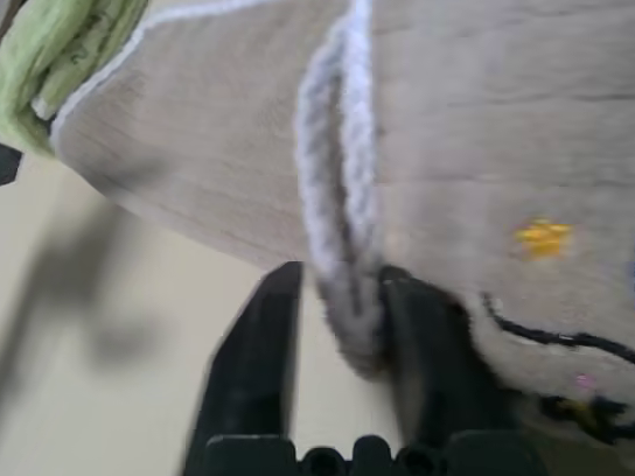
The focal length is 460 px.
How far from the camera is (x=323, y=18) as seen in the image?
19.1 cm

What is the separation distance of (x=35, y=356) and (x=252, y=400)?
0.293 meters

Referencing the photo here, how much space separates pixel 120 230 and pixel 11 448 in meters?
0.161

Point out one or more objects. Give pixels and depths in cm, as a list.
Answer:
- doubled white edging (350,256): 13.0 cm

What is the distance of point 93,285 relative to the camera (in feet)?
0.916

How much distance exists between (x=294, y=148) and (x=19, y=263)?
0.332 m

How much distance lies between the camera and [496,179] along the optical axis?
0.113 meters

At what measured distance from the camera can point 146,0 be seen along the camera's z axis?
0.387m

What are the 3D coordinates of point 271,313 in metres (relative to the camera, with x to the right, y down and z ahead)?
(-0.010, 0.017, 0.101)

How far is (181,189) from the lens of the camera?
0.228 m

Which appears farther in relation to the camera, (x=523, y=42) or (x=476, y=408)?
(x=523, y=42)

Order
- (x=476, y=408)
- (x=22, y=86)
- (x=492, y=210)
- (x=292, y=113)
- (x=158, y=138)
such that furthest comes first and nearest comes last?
(x=22, y=86) > (x=158, y=138) > (x=292, y=113) > (x=492, y=210) > (x=476, y=408)

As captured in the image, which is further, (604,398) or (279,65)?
(279,65)

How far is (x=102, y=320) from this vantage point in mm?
259

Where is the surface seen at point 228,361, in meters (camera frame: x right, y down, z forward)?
(-0.017, 0.024, 0.088)

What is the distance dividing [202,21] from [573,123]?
0.722ft

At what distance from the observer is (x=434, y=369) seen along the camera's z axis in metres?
0.086

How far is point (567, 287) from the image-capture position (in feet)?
0.323
